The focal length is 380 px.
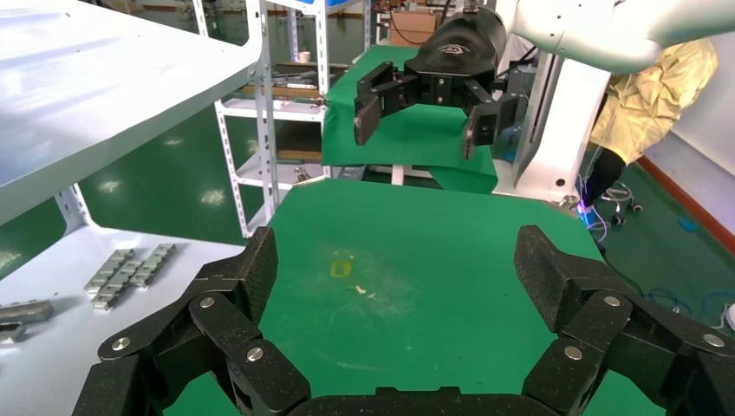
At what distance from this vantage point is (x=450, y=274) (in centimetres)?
59.9

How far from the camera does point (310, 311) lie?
518mm

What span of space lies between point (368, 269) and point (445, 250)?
0.145 meters

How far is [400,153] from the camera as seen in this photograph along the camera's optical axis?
1.142 metres

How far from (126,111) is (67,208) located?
59.5cm

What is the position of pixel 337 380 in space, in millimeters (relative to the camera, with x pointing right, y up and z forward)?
(-36, -195, 437)

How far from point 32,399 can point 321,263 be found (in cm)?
42.3

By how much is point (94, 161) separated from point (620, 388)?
61.4cm

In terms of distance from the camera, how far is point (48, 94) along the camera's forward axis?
37.5cm

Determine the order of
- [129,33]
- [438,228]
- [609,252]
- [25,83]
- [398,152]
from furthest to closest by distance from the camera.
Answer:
[609,252] > [398,152] > [438,228] > [129,33] > [25,83]

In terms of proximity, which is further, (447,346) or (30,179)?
(447,346)

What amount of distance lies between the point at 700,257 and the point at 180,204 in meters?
2.825

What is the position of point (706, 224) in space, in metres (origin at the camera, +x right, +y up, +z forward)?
(1.984, -0.067, 2.191)

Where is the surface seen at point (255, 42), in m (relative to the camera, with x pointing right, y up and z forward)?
(-0.181, 0.273, 0.600)

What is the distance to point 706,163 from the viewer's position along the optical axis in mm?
2230

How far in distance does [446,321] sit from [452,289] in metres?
0.063

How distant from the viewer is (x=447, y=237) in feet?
2.217

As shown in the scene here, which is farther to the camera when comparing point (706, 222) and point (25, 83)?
point (706, 222)

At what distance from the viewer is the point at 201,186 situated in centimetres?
221.2

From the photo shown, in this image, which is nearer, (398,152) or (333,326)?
(333,326)

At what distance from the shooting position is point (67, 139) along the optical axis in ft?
1.050

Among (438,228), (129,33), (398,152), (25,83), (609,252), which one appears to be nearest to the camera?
(25,83)

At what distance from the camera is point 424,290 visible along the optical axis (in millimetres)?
566
